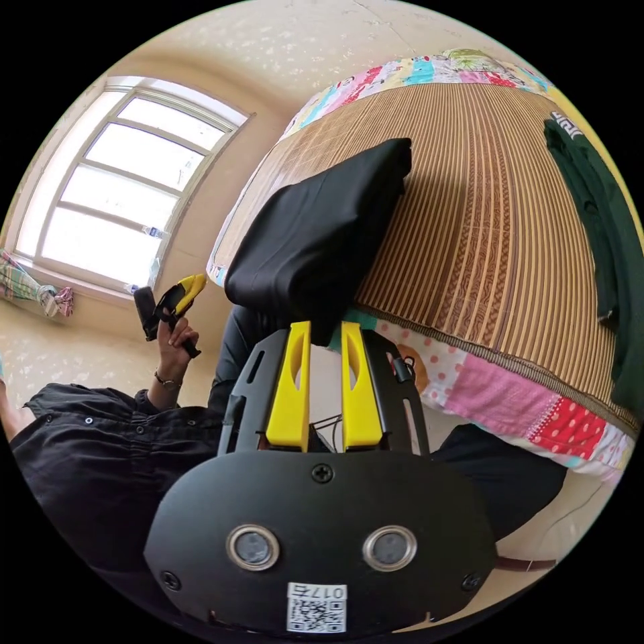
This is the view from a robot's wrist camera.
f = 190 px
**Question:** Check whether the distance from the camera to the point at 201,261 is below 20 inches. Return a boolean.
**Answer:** false

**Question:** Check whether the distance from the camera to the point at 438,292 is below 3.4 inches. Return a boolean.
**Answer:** false

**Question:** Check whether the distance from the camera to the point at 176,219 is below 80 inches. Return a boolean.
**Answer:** true

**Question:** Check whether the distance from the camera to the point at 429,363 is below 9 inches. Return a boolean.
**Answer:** true

